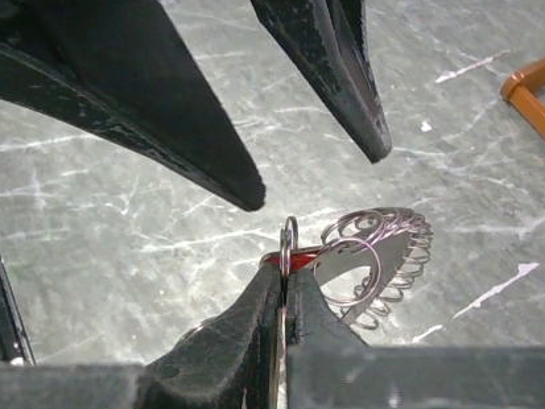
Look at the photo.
(1) What's the depth to the surface at x=350, y=115 in centimetres? Tell me briefly.
Solution: Roughly 13.0 centimeters.
(2) What's the depth to the surface at x=60, y=228 in centimetres? Tell me briefly.
Solution: Roughly 51.1 centimeters.
(3) What's the depth to the surface at x=132, y=293 in centimetres? Tell me briefly.
Solution: Roughly 47.4 centimeters.
(4) What's the depth to the surface at x=469, y=86 in centimetres? Tell me briefly.
Solution: Roughly 56.9 centimeters.
(5) What's the depth to the surface at x=148, y=143 in centimetres? Tell me briefly.
Solution: Roughly 13.5 centimeters.
(6) What's the depth to the surface at x=94, y=294 in centimetres? Tell me briefly.
Solution: Roughly 47.6 centimeters.
(7) Estimate the camera's range to the surface at x=478, y=7. (in centimetres) Tell me briefly.
Solution: The depth is 62.9 centimeters.
(8) Measure the surface at x=148, y=143 to the surface at x=60, y=228, straight line. (in centimetres) Tell me briefly.
Solution: Estimated: 41.6 centimeters.
